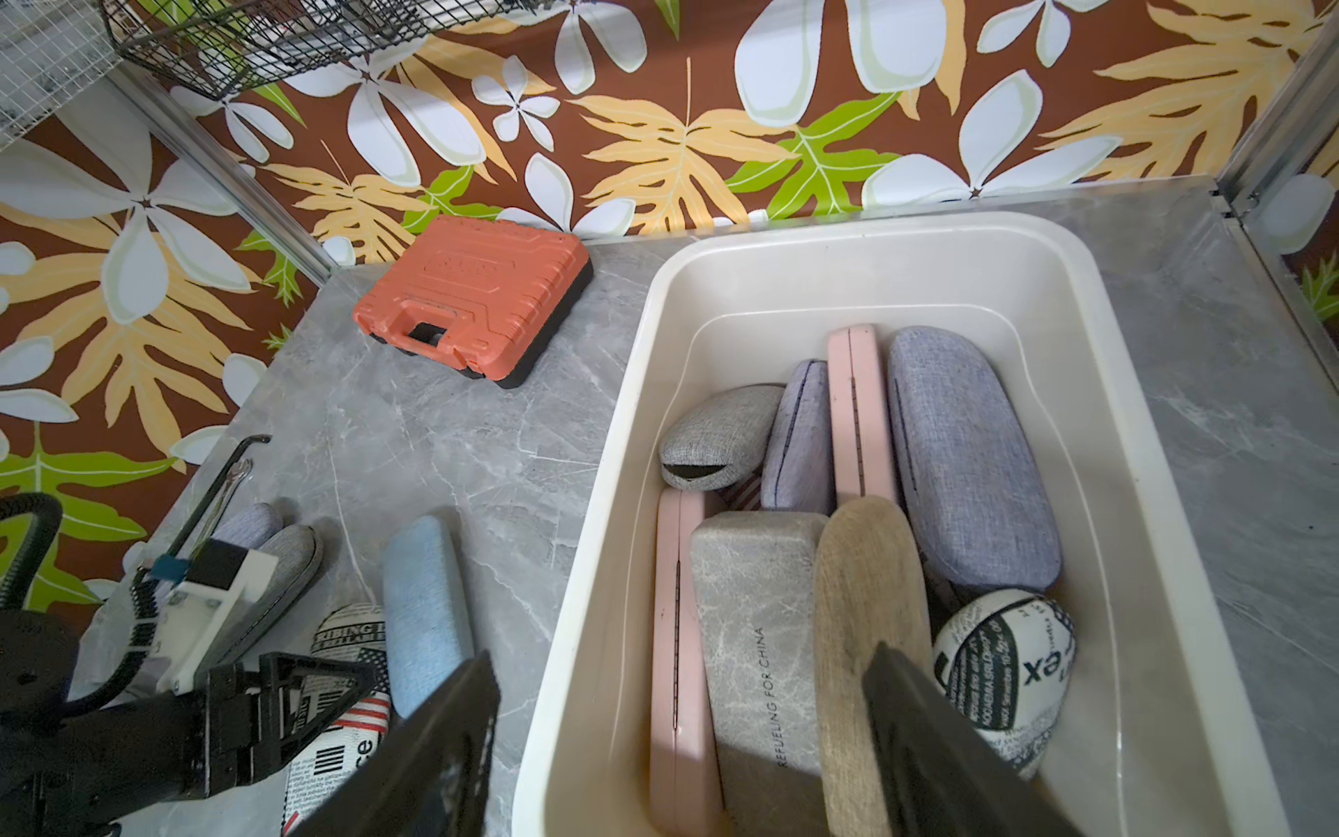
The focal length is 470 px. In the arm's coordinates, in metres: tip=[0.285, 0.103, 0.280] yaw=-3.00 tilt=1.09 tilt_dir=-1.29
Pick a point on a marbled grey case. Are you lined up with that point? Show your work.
Marbled grey case: at (754, 615)
Going straight down, the gripper lands at: (759, 734)
Offset right in the image ≈ 0.006 m
Offset up in the image ≈ 0.044 m
Image right, in the arm's axes = (cos(yaw), sin(yaw)) = (cos(-3.00), sin(-3.00)) = (-0.990, -0.141)
Image up, in the arm's axes = (-sin(yaw), cos(yaw)) = (0.141, -0.990)
Move = offset right × image right + offset up × image up = 0.006 × (-0.990, -0.141) + 0.044 × (0.141, -0.990) = (0.000, -0.044) m
New position = tip + move = (0.285, 0.103) + (0.000, -0.044) = (0.285, 0.059) m
Length of the move = √(0.000² + (-0.044)²) = 0.044 m
Lined up (within 0.02 m)? 0.044 ≥ 0.02, so no
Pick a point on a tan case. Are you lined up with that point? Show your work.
Tan case: at (863, 580)
Going straight down, the gripper lands at: (759, 734)
Offset right in the image ≈ 0.050 m
Offset up in the image ≈ 0.039 m
Image right, in the arm's axes = (cos(yaw), sin(yaw)) = (cos(-3.00), sin(-3.00)) = (-0.990, -0.141)
Image up, in the arm's axes = (-sin(yaw), cos(yaw)) = (0.141, -0.990)
Move = offset right × image right + offset up × image up = 0.050 × (-0.990, -0.141) + 0.039 × (0.141, -0.990) = (-0.044, -0.046) m
New position = tip + move = (0.285, 0.103) + (-0.044, -0.046) = (0.241, 0.057) m
Length of the move = √((-0.044)² + (-0.046)²) = 0.064 m
Lined up (within 0.02 m)? 0.064 ≥ 0.02, so no
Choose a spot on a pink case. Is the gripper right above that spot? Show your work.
Pink case: at (674, 615)
Going straight down, the gripper lands at: (759, 734)
Offset right in the image ≈ -0.038 m
Offset up in the image ≈ 0.050 m
Image right, in the arm's axes = (cos(yaw), sin(yaw)) = (cos(-3.00), sin(-3.00)) = (-0.990, -0.141)
Image up, in the arm's axes = (-sin(yaw), cos(yaw)) = (0.141, -0.990)
Move = offset right × image right + offset up × image up = -0.038 × (-0.990, -0.141) + 0.050 × (0.141, -0.990) = (0.045, -0.044) m
New position = tip + move = (0.285, 0.103) + (0.045, -0.044) = (0.330, 0.059) m
Length of the move = √(0.045² + (-0.044)²) = 0.063 m
Lined up (within 0.02 m)? 0.063 ≥ 0.02, so no
